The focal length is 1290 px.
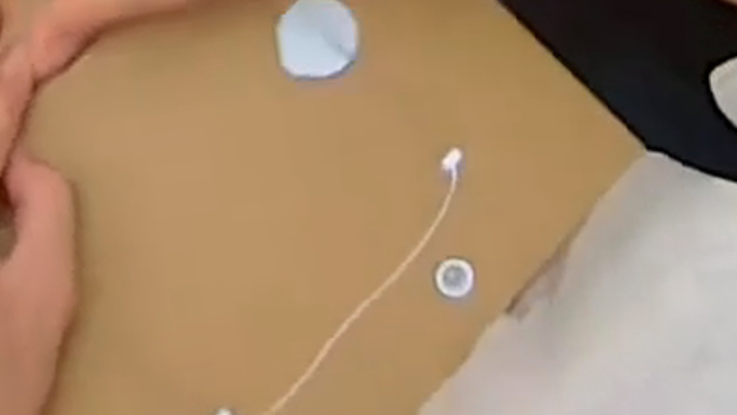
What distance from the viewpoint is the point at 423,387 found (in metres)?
0.440

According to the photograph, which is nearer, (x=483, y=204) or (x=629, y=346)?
(x=629, y=346)

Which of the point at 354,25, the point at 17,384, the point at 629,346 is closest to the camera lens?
the point at 629,346

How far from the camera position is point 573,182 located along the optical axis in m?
0.448

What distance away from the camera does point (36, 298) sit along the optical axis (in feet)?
1.226

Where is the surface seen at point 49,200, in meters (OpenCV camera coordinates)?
(-0.097, -0.002, 0.387)

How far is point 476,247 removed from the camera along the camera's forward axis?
44.2 centimetres

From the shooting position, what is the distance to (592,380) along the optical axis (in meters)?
0.333

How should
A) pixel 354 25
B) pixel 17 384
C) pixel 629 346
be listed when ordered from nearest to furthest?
pixel 629 346 → pixel 17 384 → pixel 354 25

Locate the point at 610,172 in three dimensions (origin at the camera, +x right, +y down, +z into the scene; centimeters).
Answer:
(8.3, -1.2, 45.1)

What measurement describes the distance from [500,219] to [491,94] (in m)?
0.043

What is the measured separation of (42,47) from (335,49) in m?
0.096

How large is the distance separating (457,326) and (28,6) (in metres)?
0.176

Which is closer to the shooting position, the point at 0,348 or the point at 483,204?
the point at 0,348

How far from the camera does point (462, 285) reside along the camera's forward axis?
0.440 meters

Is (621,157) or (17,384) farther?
(621,157)

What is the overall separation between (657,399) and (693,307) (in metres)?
0.035

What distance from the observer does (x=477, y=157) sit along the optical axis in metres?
0.443

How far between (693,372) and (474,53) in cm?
16.6

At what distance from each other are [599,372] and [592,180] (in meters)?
0.129

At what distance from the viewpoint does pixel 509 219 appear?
0.445 metres

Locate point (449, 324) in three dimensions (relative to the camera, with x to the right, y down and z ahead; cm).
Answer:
(2.7, 3.9, 44.0)

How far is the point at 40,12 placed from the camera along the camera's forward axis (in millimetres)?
400
